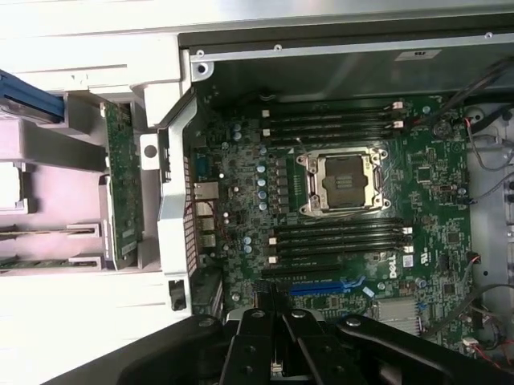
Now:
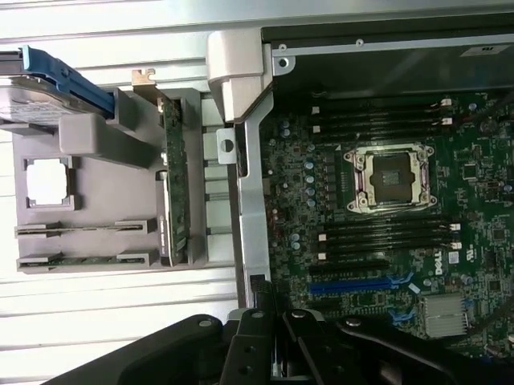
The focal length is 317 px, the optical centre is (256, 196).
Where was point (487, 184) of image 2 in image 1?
[440, 188]
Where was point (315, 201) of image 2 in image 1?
[267, 205]
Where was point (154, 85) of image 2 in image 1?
[88, 90]
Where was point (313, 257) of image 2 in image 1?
[265, 260]
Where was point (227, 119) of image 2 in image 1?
[149, 124]
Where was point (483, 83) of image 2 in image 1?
[437, 86]
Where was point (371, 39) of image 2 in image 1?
[290, 44]
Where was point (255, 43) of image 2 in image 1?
[173, 49]
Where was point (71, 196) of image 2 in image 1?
[25, 199]
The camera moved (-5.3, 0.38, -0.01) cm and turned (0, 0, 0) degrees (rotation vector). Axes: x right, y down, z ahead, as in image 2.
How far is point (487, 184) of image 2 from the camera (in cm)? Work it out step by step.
In image 1: (440, 188)
Lens distortion: small
With the camera's turn undone = (440, 188) rotated by (0, 0, 0) degrees = (440, 188)
Shift in x = 440 − 487 = -47 px
Pixels from centre = 440 − 256 = 184 px
Depth = (focal length × move right − pixels from centre × move ahead) ÷ shift = (317 × (-5.3) − 184 × (-0.01)) ÷ (-47) = (-1680.1 − (-1.84)) ÷ (-47) = -1678.26 ÷ (-47) = 35.7 cm
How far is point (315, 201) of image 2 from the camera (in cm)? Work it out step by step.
In image 1: (267, 205)
Lens distortion: small
With the camera's turn undone = (267, 205) rotated by (0, 0, 0) degrees = (267, 205)
Shift in x = 267 − 315 = -48 px
Pixels from centre = 267 − 256 = 11 px
Depth = (focal length × move right − pixels from centre × move ahead) ÷ shift = (317 × (-5.3) − 11 × (-0.01)) ÷ (-48) = (-1680.1 − (-0.11)) ÷ (-48) = -1679.99 ÷ (-48) = 35.0 cm
